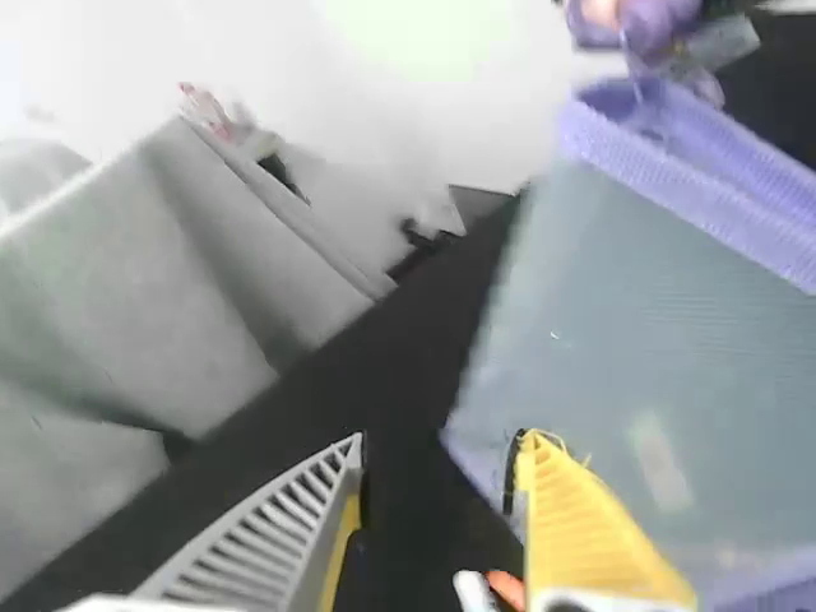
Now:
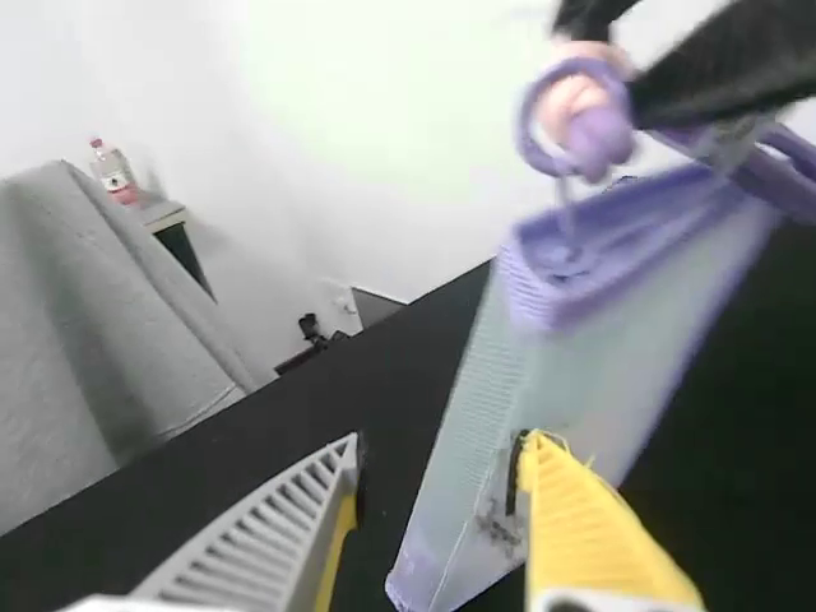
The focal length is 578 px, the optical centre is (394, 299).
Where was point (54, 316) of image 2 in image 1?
[202, 253]
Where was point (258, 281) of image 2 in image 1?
[357, 194]
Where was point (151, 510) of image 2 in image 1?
[319, 398]
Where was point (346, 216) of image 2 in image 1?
[432, 113]
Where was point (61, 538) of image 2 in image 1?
[254, 428]
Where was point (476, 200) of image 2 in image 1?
[567, 70]
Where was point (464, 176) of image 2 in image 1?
[551, 46]
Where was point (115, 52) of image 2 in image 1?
out of view
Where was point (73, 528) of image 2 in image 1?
[261, 419]
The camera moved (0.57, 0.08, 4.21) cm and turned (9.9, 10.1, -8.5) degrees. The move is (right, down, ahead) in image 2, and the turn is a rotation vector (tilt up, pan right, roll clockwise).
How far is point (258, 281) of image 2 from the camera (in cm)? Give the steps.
In image 1: (357, 194)
Lens distortion: small
Without the rotation = (357, 194) rotated by (-9.9, -10.1, 8.5) degrees = (263, 282)
Shift in x = 263 - 258 = 5 px, too small to triangulate
Depth by eye ≈ 194.5 cm
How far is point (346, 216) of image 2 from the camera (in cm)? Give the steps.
In image 1: (432, 113)
Lens distortion: small
Without the rotation = (432, 113) rotated by (-9.9, -10.1, 8.5) degrees = (349, 218)
Shift in x = 349 - 346 = 3 px, too small to triangulate
Depth by eye ≈ 161.2 cm
